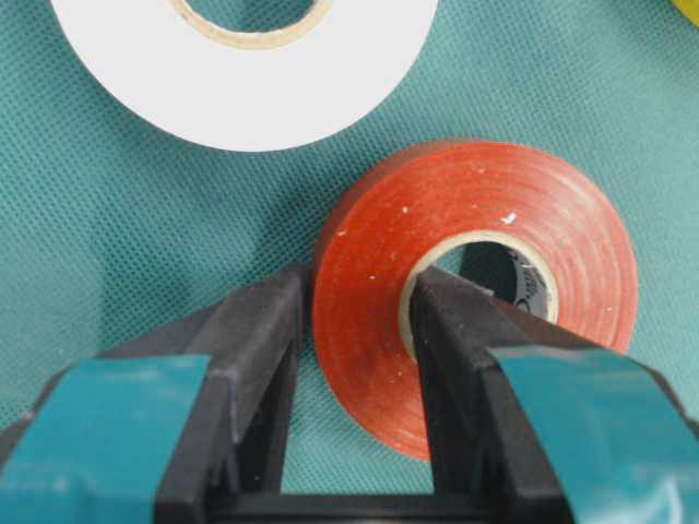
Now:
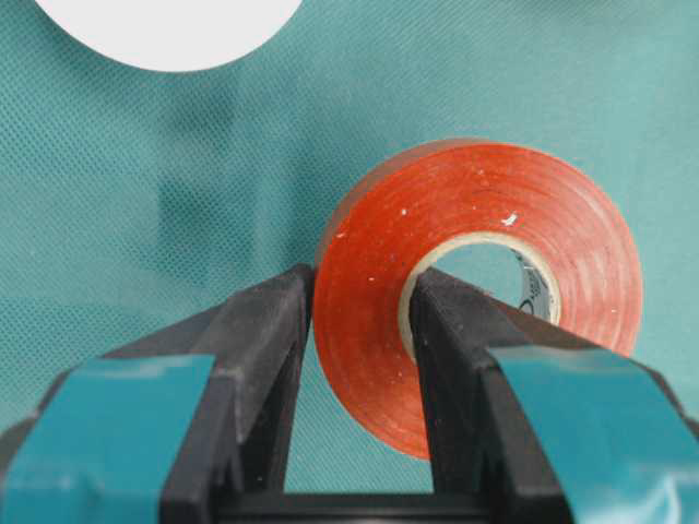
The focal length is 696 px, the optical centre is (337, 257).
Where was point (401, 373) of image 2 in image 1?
moved
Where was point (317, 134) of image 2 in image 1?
hidden
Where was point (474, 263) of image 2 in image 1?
hidden
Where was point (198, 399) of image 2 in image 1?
on the gripper
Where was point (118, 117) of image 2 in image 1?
[170, 196]
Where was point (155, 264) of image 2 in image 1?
hidden
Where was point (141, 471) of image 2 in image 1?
on the gripper
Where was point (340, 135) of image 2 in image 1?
hidden
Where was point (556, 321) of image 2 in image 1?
moved
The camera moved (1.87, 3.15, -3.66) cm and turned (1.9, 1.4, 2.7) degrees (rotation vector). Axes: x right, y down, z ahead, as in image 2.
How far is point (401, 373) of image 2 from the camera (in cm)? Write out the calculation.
Match in image 1: it moved, so can't triangulate
Depth ≈ 14.8 cm
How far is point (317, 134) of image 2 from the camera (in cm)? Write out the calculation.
Match in image 1: hidden, so can't triangulate
Depth ≈ 20.2 cm
